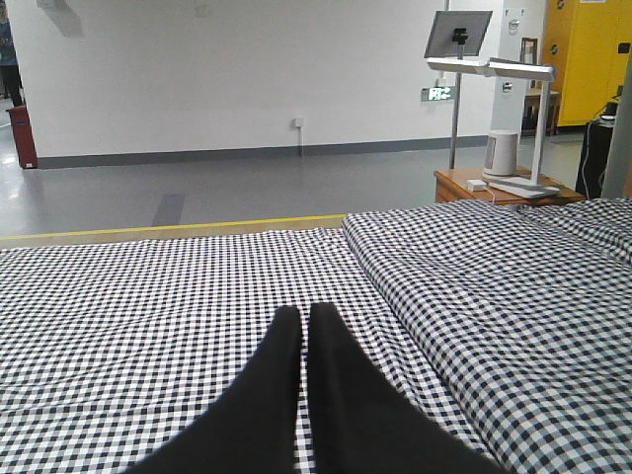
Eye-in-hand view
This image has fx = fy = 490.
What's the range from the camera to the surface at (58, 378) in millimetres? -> 850 mm
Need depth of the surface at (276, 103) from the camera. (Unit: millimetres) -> 4539 mm
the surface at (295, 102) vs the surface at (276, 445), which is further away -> The surface at (295, 102)
